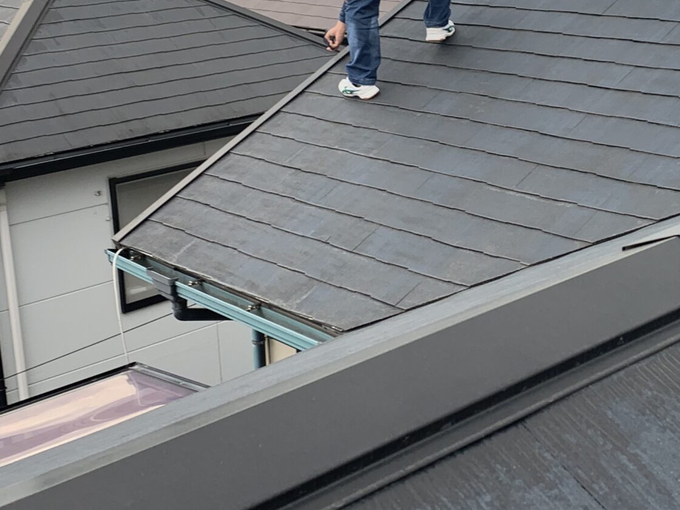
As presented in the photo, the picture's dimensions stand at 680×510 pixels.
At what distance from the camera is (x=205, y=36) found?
10806mm

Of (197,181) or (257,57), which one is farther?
(257,57)

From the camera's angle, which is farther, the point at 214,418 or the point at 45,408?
the point at 45,408

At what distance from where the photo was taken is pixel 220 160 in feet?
21.4

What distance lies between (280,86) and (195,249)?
5.06 metres

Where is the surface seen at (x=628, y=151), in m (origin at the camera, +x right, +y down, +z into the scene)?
(1.38, -0.49, 4.93)

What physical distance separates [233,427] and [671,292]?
93 cm

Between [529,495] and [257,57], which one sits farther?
[257,57]

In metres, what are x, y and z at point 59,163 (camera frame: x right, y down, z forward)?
(-2.28, -0.77, 8.95)

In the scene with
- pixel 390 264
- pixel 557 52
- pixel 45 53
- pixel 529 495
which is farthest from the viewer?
pixel 45 53

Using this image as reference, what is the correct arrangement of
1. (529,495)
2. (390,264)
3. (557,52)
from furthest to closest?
(557,52), (390,264), (529,495)

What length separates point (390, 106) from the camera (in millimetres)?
6192

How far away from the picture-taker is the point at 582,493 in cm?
156

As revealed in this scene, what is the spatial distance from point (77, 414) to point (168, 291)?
0.85 metres

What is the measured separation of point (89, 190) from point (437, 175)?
4.86m

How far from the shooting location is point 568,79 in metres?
5.64

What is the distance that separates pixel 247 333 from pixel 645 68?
5772 millimetres

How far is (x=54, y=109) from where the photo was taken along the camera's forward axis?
30.3 ft

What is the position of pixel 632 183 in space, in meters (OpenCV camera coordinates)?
(1.34, -0.33, 4.71)

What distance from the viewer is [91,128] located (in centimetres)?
925

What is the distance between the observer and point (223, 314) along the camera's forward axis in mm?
5551

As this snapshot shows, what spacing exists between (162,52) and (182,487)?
30.4 ft

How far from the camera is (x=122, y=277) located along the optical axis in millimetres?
9650
